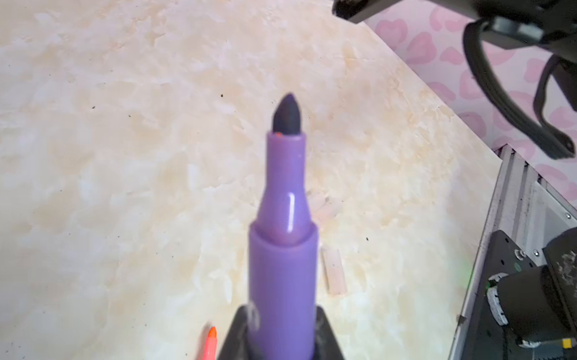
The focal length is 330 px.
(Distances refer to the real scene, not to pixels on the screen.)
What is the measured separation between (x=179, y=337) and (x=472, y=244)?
1.191 ft

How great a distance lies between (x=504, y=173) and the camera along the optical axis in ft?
1.793

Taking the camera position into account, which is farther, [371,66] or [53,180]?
[371,66]

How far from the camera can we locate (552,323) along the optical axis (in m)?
0.331

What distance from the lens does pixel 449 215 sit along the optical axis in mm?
438

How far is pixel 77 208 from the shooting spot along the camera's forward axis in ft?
0.797

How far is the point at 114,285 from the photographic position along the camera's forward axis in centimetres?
23.5

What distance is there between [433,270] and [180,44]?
1.222ft

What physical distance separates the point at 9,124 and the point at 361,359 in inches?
13.27

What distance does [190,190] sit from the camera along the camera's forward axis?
290mm

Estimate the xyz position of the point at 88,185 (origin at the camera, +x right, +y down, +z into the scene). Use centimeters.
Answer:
(-15.7, 0.3, 25.3)

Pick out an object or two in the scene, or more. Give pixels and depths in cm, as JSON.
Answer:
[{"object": "purple pen", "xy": [282, 251], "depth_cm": 6.6}]

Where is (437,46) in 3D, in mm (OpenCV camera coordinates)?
(274, -232, 584)

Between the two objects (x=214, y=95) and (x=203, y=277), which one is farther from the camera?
(x=214, y=95)

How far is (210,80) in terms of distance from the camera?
35.2cm

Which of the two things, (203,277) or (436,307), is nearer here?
(203,277)

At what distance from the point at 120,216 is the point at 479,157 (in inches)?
20.78

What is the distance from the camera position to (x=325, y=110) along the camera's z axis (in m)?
0.419
